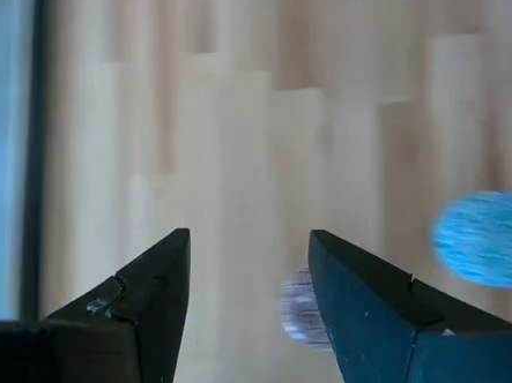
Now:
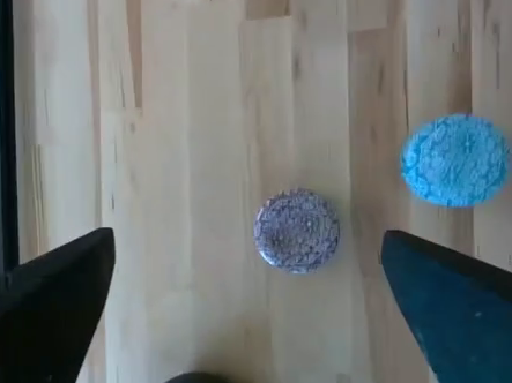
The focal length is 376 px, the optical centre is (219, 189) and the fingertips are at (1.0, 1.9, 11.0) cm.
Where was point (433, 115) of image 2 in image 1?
[467, 188]
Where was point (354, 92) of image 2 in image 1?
[382, 163]
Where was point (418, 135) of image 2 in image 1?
[452, 211]
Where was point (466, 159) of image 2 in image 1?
[505, 238]
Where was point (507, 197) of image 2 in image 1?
out of view
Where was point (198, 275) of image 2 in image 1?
[222, 345]
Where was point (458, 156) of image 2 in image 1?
[496, 234]
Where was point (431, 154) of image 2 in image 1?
[468, 231]
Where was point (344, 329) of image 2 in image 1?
out of view
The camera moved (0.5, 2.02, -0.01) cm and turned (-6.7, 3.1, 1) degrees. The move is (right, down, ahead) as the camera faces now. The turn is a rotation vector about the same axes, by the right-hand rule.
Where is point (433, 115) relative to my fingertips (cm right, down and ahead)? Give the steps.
In image 1: (467, 188)
Lens distortion: small
Corrected for the turn = (467, 188) rotated by (6.7, -3.1, -1) degrees = (440, 141)
Parallax in y = 141 − 115 = 26 px
Pixels from centre = 141 − 189 = -48 px
Depth = (focal length × move down − pixels from centre × move ahead) / parallax = (376 × 2.02 − (-48) × (-0.01)) / 26 = (759.52 − 0.48) / 26 = 759.04 / 26 = 29.2 cm
Right of the camera ≈ 16.9 cm
Down from the camera ≈ -5.8 cm
Offset = (right, down, depth) − fingertips = (16.9, -5.8, 29.2) − (1.0, 1.9, 11.0) = (15.9, -7.7, 18.2) cm
If I closed now, would that point be between the fingertips? no
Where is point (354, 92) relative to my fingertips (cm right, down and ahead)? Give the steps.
In image 1: (382, 163)
Lens distortion: small
Corrected for the turn = (382, 163) rotated by (6.7, -3.1, -1) degrees = (360, 117)
Parallax in y = 117 − 92 = 25 px
Pixels from centre = 117 − 189 = -72 px
Depth = (focal length × move down − pixels from centre × move ahead) / parallax = (376 × 2.02 − (-72) × (-0.01)) / 25 = (759.52 − 0.72) / 25 = 758.8 / 25 = 30.4 cm
Right of the camera = (x − centre x) × depth / focal length = (354 − 219) × 30.4 / 376 = 10.9 cm
Down from the camera = (y − centre y) × depth / focal length = (92 − 189) × 30.4 / 376 = -7.8 cm
Offset = (right, down, depth) − fingertips = (10.9, -7.8, 30.4) − (1.0, 1.9, 11.0) = (9.9, -9.7, 19.4) cm
If I closed now, would that point be between the fingertips? no
